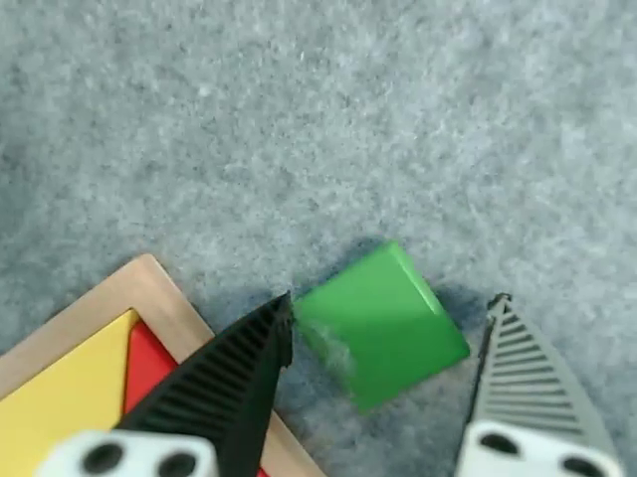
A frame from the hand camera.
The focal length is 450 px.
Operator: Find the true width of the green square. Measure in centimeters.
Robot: 3.3 centimetres
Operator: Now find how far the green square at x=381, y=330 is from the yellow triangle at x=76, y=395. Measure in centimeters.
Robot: 8.8 centimetres
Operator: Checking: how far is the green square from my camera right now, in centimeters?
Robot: 11.6 centimetres
